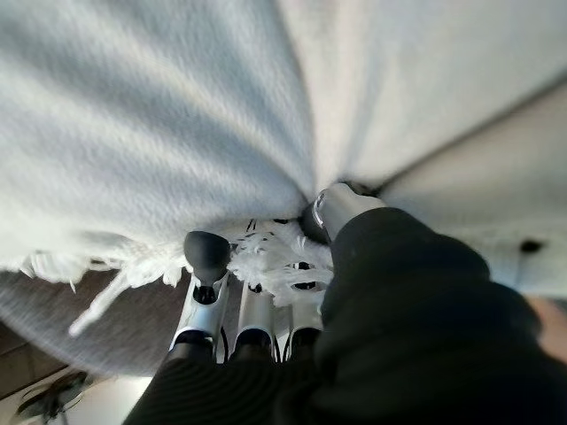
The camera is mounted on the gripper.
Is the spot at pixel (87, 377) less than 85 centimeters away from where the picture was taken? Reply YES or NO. NO
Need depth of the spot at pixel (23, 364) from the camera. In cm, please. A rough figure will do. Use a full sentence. The range from the camera to the spot at pixel (23, 364) is 113 centimeters.
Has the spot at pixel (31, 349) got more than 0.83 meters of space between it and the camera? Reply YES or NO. YES
